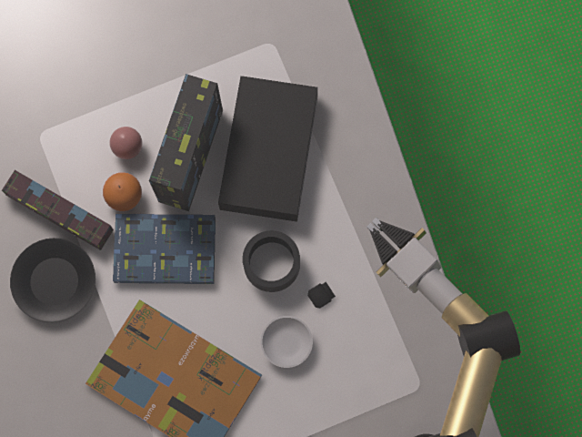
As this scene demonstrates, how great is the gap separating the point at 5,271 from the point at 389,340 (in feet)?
2.198

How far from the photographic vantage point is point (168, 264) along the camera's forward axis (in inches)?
89.63

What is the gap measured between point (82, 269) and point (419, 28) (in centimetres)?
119.6

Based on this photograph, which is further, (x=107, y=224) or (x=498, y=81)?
(x=498, y=81)

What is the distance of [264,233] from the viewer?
2.258m

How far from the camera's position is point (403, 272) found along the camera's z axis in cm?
194.2

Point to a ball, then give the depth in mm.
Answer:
(125, 142), 2289 mm

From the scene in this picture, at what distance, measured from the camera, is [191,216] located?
7.530 ft

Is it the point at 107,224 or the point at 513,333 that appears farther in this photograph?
the point at 107,224

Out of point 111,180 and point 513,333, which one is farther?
point 111,180

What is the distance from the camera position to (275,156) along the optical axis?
2285mm

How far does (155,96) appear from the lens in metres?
2.366

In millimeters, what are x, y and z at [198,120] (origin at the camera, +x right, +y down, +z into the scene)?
(-152, -161, 2198)

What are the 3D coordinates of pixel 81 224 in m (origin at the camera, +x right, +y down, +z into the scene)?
(-0.357, 0.010, 2.275)

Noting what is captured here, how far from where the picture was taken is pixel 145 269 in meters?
2.275

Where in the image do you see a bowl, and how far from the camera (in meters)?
(286, 341), 2.260 meters

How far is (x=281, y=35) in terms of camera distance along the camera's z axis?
2.390m

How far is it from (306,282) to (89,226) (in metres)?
0.381

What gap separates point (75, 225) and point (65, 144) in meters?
0.162
